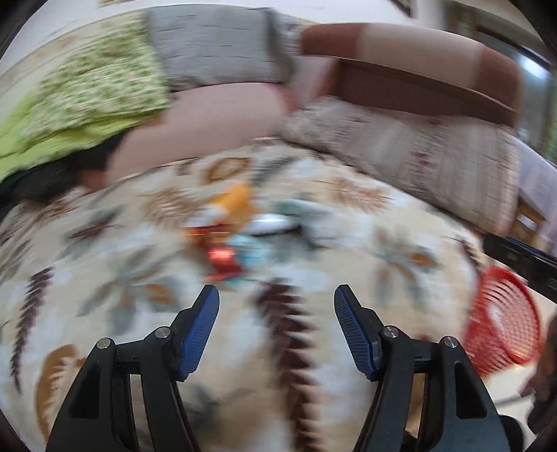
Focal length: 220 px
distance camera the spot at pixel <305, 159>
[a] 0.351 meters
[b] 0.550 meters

[b] 0.550 meters

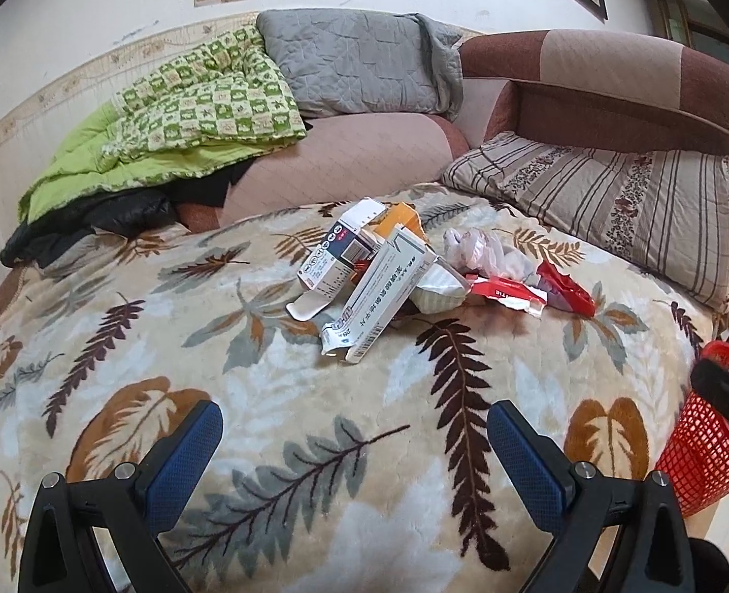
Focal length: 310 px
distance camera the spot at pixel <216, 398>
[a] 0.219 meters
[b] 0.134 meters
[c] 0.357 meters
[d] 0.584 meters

[a] 0.219 meters

